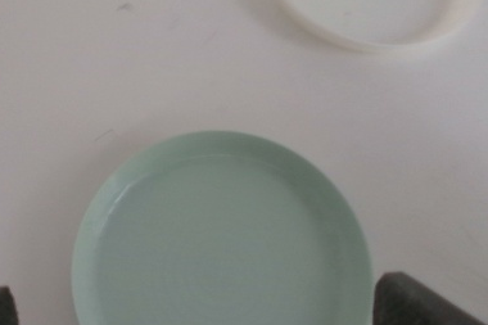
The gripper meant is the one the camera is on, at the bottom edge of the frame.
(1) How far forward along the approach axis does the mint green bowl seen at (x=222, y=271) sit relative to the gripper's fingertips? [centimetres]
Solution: 23.1 centimetres
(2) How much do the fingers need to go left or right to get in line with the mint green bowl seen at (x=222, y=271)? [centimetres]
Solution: right 2.3 centimetres
